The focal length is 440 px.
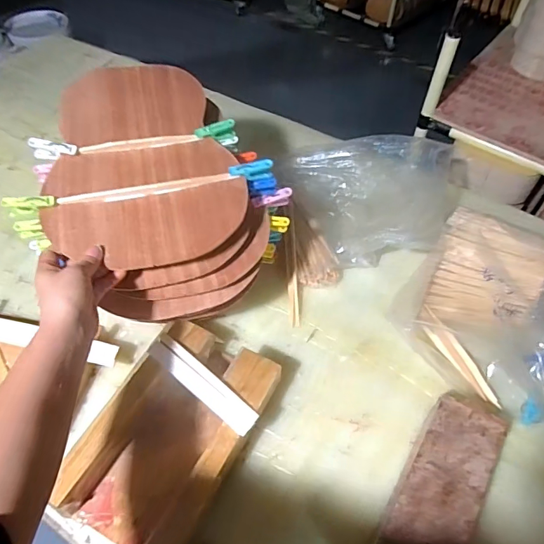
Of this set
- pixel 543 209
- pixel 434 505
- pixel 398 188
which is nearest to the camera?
pixel 434 505

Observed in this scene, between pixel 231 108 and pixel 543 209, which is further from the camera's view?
pixel 543 209

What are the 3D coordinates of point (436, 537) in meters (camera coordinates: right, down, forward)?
(0.176, 0.284, 0.467)

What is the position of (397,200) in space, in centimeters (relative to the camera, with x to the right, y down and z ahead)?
(23.0, -13.0, 82.4)

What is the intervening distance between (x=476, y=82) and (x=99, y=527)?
119.6 cm

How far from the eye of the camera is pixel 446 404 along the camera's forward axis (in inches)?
22.32

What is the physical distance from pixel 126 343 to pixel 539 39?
1.167m

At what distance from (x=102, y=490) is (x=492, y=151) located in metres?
0.960

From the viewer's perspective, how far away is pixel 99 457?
0.532 metres

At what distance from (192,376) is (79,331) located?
174mm

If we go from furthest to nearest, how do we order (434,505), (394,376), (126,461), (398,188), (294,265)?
1. (398,188)
2. (294,265)
3. (394,376)
4. (126,461)
5. (434,505)

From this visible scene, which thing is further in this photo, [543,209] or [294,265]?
[543,209]

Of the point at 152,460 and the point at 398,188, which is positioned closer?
the point at 152,460

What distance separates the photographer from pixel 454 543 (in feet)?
1.533

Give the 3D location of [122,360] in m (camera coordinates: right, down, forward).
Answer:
(-0.223, 0.132, 0.656)

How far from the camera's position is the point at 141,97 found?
0.627m

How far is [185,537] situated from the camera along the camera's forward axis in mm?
483

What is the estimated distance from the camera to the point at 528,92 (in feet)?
3.572

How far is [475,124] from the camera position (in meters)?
0.975

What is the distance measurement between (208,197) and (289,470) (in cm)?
36.6

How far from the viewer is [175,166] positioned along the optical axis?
0.582 metres

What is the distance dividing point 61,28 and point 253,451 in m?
2.314

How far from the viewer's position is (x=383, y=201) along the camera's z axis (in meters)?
0.826
